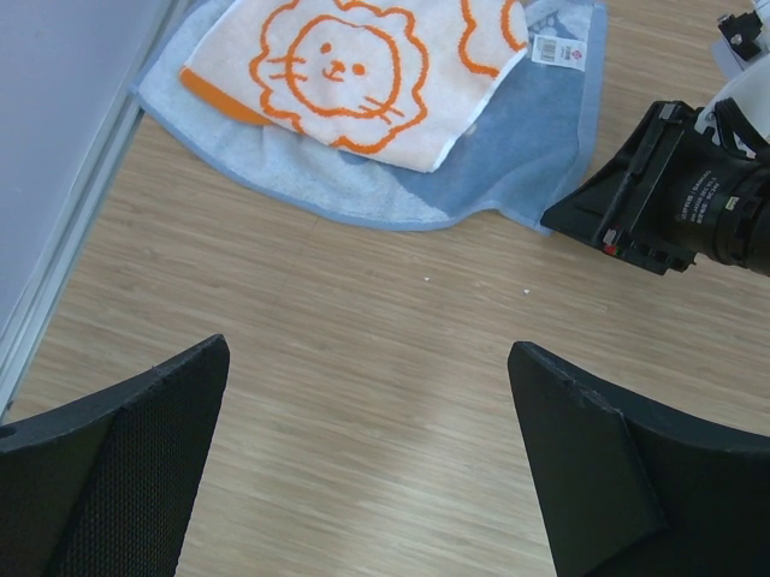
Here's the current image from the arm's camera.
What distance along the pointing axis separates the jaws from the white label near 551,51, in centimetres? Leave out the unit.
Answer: 35.8
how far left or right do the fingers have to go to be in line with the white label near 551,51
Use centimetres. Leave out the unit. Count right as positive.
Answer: 15.7
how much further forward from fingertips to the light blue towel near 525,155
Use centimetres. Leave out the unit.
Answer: 26.5
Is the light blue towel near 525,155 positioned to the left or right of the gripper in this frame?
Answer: right
